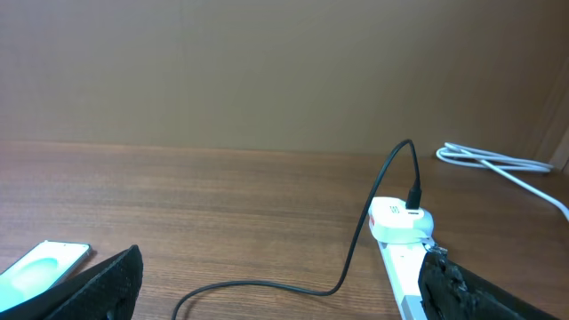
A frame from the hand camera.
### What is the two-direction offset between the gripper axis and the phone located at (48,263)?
It's 265 millimeters to the left and 170 millimeters down.

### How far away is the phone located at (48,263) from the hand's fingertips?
358 millimeters from the fingertips.

